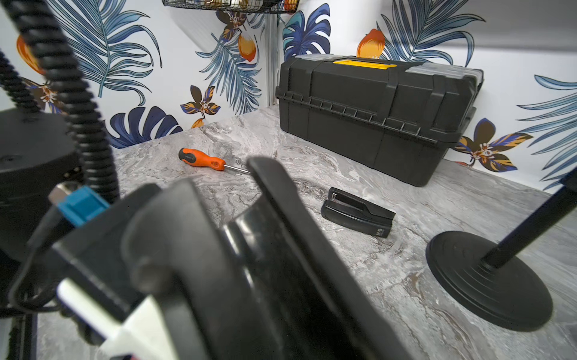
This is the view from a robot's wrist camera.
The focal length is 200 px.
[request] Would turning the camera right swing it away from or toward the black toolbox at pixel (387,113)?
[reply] toward
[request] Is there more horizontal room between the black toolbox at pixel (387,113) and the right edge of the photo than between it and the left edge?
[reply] no
